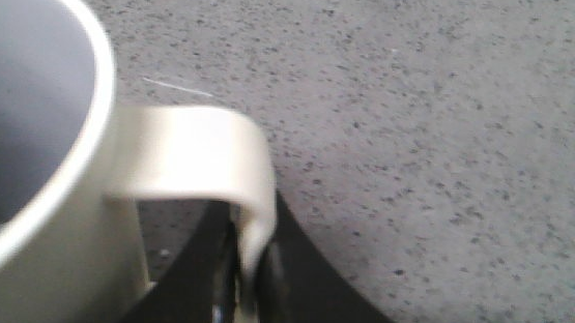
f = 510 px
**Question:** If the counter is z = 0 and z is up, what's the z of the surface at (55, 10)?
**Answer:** Around 3.3 inches

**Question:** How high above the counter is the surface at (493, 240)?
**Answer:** Around 0.0 inches

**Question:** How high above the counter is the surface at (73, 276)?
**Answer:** Around 2.5 inches

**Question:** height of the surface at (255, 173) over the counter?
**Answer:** Around 2.6 inches

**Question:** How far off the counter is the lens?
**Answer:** Around 5.3 inches

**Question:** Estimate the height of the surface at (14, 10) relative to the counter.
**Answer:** Around 3.2 inches

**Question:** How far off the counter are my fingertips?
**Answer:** Around 1.2 inches

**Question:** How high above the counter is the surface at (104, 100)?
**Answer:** Around 3.3 inches

